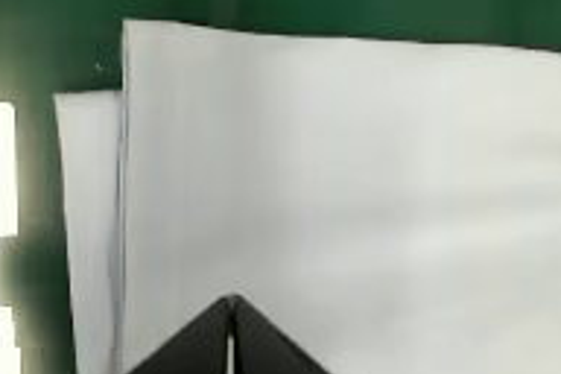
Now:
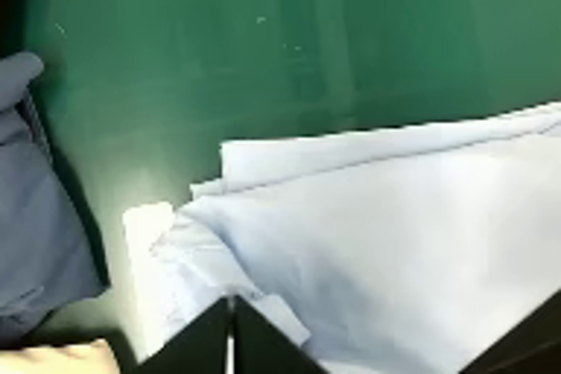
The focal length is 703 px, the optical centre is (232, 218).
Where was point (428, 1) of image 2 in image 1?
out of view
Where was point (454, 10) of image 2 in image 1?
out of view
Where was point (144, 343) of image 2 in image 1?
out of view
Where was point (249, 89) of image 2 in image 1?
out of view
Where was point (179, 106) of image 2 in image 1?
out of view
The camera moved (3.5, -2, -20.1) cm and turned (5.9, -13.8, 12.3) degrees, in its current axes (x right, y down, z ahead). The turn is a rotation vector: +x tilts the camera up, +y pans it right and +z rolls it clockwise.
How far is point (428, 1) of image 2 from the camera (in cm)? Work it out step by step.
Same point in image 1: out of view, so can't triangulate
Depth by eye ≈ 42.4 cm
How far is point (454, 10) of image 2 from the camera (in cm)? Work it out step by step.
Same point in image 1: out of view, so can't triangulate
Depth by eye ≈ 42.3 cm
